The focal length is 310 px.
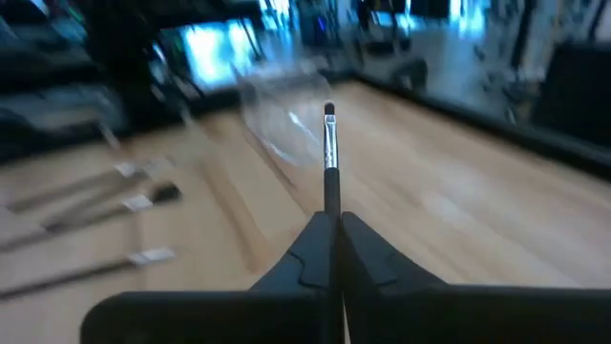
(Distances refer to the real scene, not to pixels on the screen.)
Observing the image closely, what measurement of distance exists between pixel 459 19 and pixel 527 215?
474.4 centimetres

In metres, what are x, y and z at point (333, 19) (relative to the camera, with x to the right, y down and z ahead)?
(0.400, -1.989, 3.975)

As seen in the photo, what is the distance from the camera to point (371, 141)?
0.377 metres

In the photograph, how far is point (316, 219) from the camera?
0.325ft

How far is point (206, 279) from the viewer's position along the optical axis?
222 millimetres

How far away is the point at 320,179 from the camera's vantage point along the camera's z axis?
318 mm

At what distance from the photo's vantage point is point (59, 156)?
0.411m

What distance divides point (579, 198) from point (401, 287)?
0.981 ft

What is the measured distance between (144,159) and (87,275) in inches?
7.15

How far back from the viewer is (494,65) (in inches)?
131.40

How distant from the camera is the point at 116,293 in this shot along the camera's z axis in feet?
0.720

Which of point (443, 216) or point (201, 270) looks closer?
point (201, 270)

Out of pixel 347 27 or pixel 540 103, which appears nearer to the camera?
pixel 540 103

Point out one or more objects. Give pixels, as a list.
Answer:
- clear holder (287, 110)
- brush (331, 154)

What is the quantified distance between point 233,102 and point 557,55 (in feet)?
6.828

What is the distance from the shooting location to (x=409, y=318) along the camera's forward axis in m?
0.050

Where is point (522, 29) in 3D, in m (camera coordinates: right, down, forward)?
(1.961, -1.293, 2.739)

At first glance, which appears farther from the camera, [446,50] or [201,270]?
[446,50]
